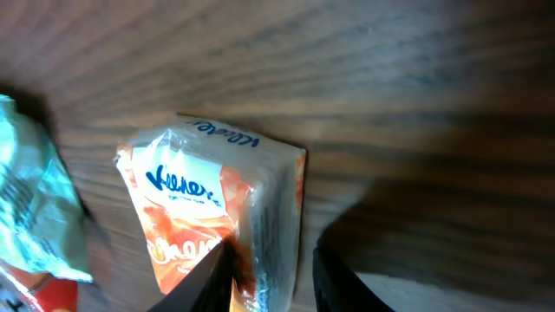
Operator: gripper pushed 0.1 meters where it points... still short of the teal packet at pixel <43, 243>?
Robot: no
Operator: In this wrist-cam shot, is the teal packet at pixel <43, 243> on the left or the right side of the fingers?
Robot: Easy: left.
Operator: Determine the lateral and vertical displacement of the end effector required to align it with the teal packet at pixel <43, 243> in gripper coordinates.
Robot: Move 0.142 meters to the left and 0.050 meters down.
